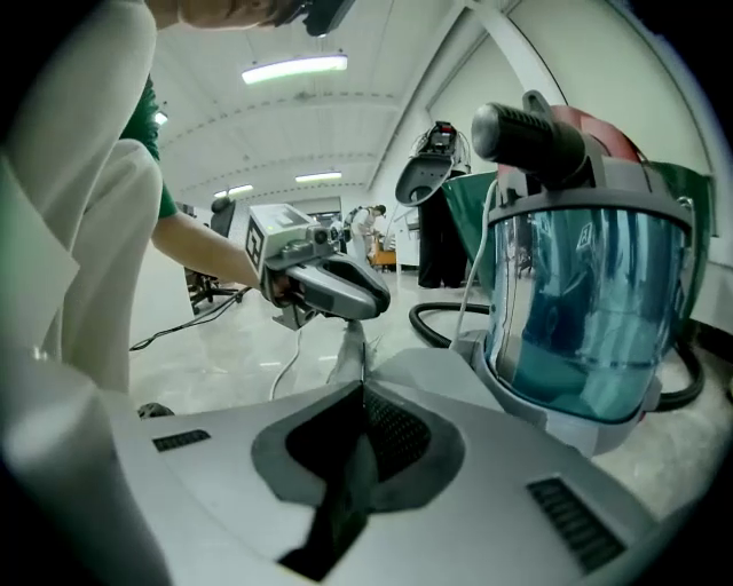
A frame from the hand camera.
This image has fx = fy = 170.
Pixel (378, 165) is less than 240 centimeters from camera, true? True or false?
False

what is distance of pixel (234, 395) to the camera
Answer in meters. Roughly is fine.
0.30 meters

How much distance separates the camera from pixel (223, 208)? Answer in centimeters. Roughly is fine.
137 centimeters

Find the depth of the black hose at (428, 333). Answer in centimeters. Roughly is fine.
48 centimeters

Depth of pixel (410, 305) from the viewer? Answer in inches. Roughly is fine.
35 inches

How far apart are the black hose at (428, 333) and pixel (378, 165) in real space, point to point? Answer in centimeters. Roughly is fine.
462 centimeters

